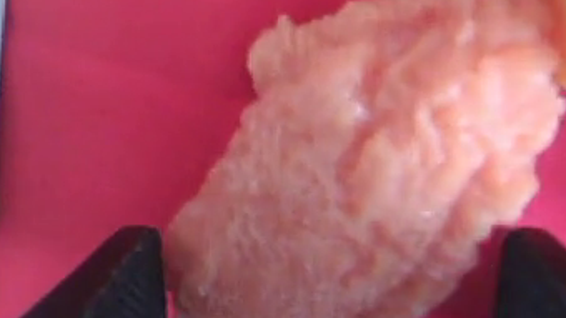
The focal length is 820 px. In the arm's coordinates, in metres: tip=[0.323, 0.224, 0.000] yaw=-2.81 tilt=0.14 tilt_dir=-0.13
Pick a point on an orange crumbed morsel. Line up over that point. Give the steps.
Orange crumbed morsel: at (403, 117)
Going straight down, the gripper lands at: (338, 290)
Gap right in the image: about 0.008 m
Gap up in the image: about 0.032 m
Image right, in the arm's axes = (cos(yaw), sin(yaw)) = (cos(-2.81), sin(-2.81)) = (-0.946, -0.326)
Image up, in the arm's axes = (-sin(yaw), cos(yaw)) = (0.326, -0.946)
Move = gap right * image right + gap up * image up = 0.008 * (-0.946, -0.326) + 0.032 * (0.326, -0.946) = (0.003, -0.033) m
Target = tip + move = (0.323, 0.224) + (0.003, -0.033) = (0.326, 0.191) m
Length of the move = sqrt(0.003^2 + (-0.033)^2) = 0.033 m
Lined up already (within 0.02 m)? 0.033 >= 0.02, so no
